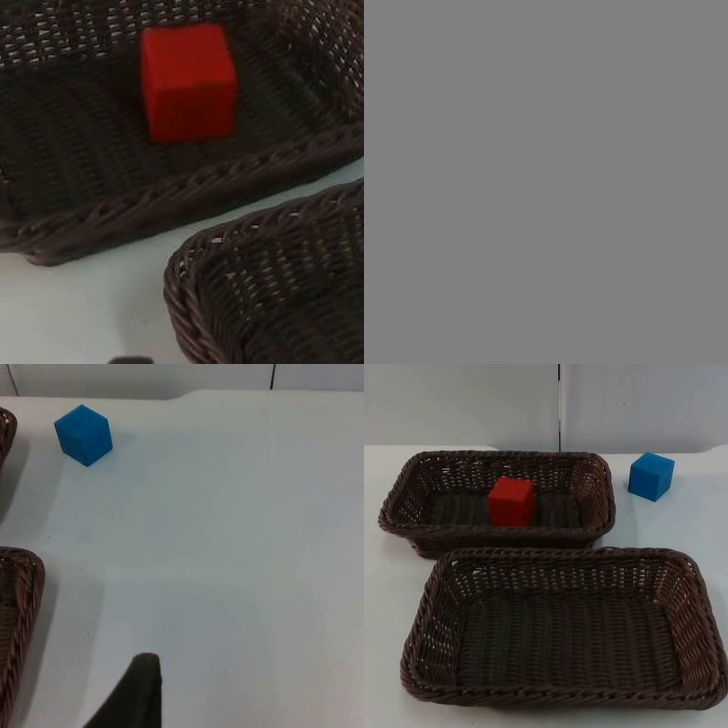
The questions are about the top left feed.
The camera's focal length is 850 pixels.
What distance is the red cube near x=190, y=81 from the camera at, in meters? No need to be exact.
0.48 m.

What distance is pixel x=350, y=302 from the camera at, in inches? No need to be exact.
18 in.

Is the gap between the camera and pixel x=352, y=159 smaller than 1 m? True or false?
True.

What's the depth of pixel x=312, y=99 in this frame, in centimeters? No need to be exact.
56 cm.

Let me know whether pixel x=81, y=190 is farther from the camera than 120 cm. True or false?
False.

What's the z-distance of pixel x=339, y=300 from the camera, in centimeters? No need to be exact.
47 cm.

